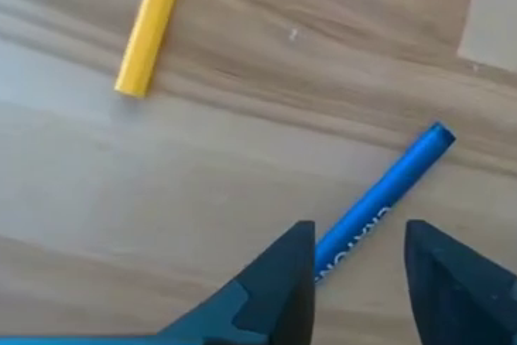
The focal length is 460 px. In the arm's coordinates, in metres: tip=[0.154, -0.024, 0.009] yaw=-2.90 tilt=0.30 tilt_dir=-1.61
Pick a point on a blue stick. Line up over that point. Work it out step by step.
Blue stick: pixel (351, 229)
Going straight down, the gripper lands at: (355, 221)
Offset right in the image: about -0.002 m
Offset up in the image: about -0.003 m
Image right, in the arm's axes = (cos(yaw), sin(yaw)) = (cos(-2.90), sin(-2.90)) = (-0.971, -0.239)
Image up, in the arm's axes = (-sin(yaw), cos(yaw)) = (0.239, -0.971)
Move = offset right * image right + offset up * image up = -0.002 * (-0.971, -0.239) + (-0.003) * (0.239, -0.971) = (0.001, 0.003) m
New position = tip + move = (0.154, -0.024) + (0.001, 0.003) = (0.155, -0.021) m
Distance to move = sqrt(0.001^2 + 0.003^2) = 0.003 m
Lined up before the move (within 0.02 m)? 0.003 < 0.02, so yes
